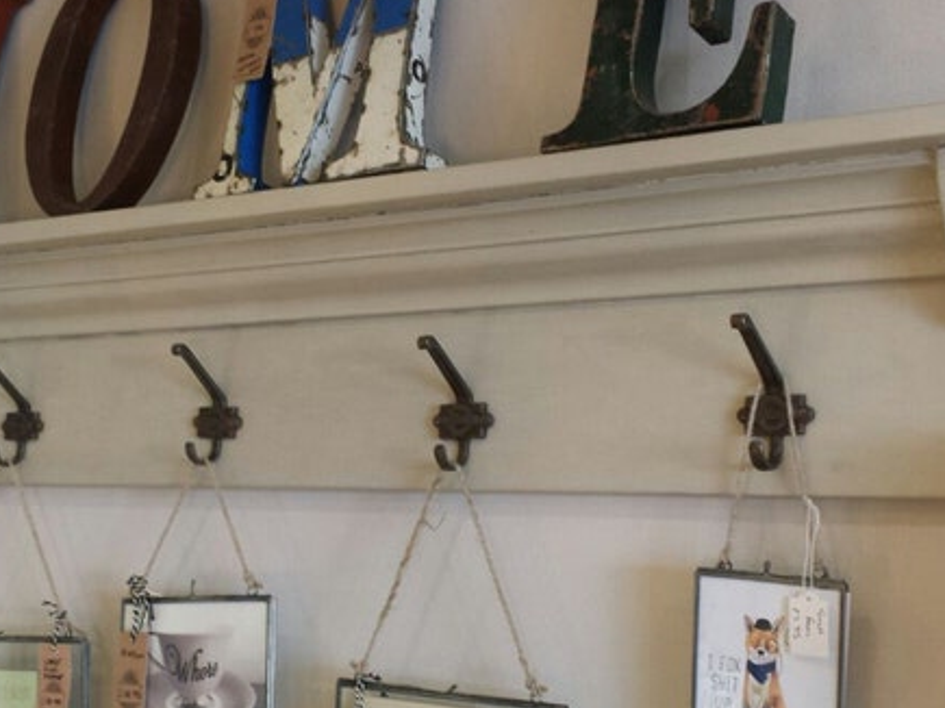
Q: Longest visible extent of the hanging string at [513, 633]? A rough figure will do. Tell me briefly.
A: Along its longest axis, the hanging string at [513, 633] measures 0.2m.
Q: Say the depth of the hanging string at [513, 633]. A rough figure will do. Tell me briefly.
A: The camera sees the hanging string at [513, 633] at a depth of 1.6m.
